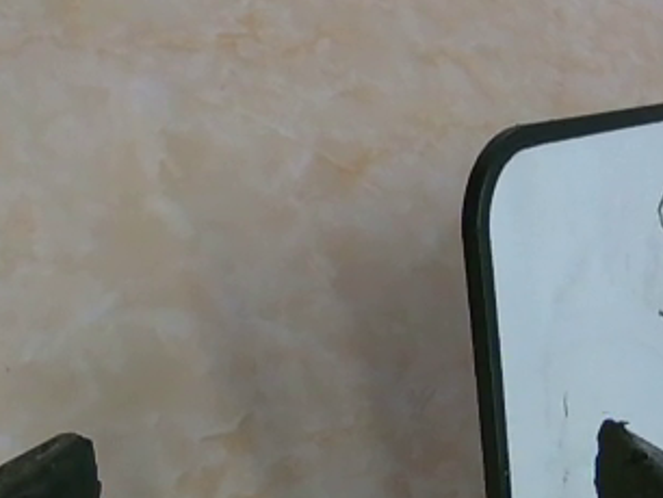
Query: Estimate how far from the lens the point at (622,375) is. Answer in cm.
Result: 26.3
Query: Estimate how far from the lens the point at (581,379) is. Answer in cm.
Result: 24.7
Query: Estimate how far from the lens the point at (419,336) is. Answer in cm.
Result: 42.9
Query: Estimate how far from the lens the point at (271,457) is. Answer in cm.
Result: 35.1
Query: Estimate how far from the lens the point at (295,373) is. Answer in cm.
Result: 38.0
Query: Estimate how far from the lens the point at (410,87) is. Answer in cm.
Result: 53.9
